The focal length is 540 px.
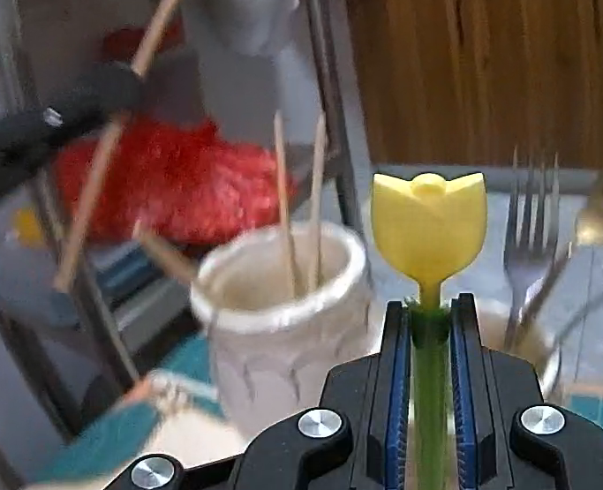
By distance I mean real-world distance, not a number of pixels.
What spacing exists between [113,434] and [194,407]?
6.5 cm

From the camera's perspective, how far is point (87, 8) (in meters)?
0.848

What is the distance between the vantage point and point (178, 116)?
0.894m

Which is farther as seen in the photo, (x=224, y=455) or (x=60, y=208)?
(x=60, y=208)

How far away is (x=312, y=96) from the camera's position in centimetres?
150.9

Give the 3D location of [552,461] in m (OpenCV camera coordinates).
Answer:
(0.036, 0.034, 0.071)

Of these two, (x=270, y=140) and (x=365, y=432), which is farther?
(x=270, y=140)

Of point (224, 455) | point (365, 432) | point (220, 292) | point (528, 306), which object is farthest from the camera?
point (224, 455)

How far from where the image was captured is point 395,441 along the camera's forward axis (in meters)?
0.085

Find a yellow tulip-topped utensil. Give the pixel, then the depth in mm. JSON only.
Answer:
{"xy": [430, 220], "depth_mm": 112}

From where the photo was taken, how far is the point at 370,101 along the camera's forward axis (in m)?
1.745

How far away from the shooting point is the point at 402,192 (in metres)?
0.113

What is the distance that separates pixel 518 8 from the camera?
52.27 inches

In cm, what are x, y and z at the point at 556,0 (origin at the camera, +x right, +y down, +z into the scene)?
(67.8, -67.1, 125.8)

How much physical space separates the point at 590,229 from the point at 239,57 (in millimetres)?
1123

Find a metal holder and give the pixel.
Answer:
(543, 352)

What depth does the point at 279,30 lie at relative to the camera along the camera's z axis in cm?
112.9

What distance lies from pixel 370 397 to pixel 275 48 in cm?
118.6

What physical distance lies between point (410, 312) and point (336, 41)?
1623 millimetres
